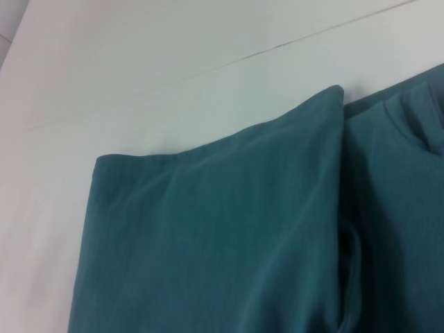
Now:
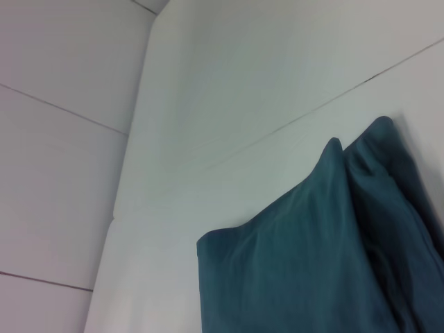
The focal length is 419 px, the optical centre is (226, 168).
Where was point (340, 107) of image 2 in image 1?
[374, 31]
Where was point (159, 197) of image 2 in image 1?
[43, 127]
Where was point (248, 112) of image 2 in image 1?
[207, 26]
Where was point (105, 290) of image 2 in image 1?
out of view
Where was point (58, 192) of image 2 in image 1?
out of view
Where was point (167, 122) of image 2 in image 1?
[72, 30]
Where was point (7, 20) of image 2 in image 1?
out of view
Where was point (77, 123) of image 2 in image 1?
out of view
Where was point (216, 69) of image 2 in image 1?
out of view
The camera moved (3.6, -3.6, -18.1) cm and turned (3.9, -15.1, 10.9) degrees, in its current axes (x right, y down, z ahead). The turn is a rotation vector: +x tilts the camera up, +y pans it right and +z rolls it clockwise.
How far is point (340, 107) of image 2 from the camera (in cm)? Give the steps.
Match in image 1: (374, 31)
Lens distortion: small
With the camera's turn undone = (374, 31) rotated by (-3.9, 15.1, -10.9) degrees = (477, 7)
Shift in x = 477 - 340 = 137 px
Pixels from centre = 477 - 226 = 251 px
Depth = (focal length × move right - pixels from centre × move ahead) / shift = (419 × 3.6 - 251 × (-18.1)) / 137 = (1508.4 - (-4543.1)) / 137 = 6051.5 / 137 = 44.2 cm
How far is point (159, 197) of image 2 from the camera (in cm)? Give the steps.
Match in image 1: (43, 127)
Lens distortion: small
With the camera's turn undone = (43, 127) rotated by (-3.9, 15.1, -10.9) degrees = (162, 180)
Shift in y = 180 - 197 = -17 px
Pixels from centre = 180 - 168 = 12 px
Depth = (focal length × move down - pixels from centre × move ahead) / shift = (419 × (-3.6) - 12 × (-18.1)) / (-17) = (-1508.4 - (-217.2)) / (-17) = -1291.2 / (-17) = 76.0 cm
